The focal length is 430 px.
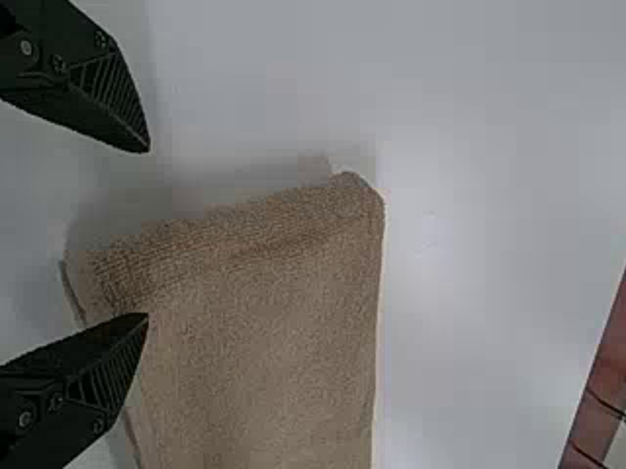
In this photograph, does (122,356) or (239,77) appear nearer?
(122,356)

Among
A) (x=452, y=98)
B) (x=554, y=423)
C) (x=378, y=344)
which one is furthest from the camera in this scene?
(x=554, y=423)

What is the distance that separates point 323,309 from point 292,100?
0.119 m

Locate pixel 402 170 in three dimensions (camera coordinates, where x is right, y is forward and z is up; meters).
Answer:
(0.057, 0.273, 0.041)

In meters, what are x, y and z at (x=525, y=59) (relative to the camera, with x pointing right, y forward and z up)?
(0.141, 0.281, 0.116)

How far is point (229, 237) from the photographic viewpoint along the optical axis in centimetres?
20.4

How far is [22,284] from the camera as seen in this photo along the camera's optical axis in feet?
0.651

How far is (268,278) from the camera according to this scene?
0.722 ft

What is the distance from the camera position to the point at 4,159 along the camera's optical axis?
0.175 meters

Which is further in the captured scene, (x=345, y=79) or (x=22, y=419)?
(x=345, y=79)

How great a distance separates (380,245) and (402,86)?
94 mm

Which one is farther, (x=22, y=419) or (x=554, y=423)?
(x=554, y=423)

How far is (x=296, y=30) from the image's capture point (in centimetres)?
20.8

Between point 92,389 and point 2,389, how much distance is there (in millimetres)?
36

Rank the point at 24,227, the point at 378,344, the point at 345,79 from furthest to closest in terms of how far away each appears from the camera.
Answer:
1. the point at 378,344
2. the point at 345,79
3. the point at 24,227

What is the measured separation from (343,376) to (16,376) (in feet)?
0.669

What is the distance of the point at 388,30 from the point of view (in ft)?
0.755

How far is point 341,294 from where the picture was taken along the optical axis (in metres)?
0.250

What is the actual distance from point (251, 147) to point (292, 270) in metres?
0.068

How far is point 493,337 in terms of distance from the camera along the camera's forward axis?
40.3cm

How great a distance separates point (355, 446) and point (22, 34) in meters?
0.330

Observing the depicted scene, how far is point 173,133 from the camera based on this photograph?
0.202m

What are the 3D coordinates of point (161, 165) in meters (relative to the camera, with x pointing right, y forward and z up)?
(-0.074, 0.205, 0.034)
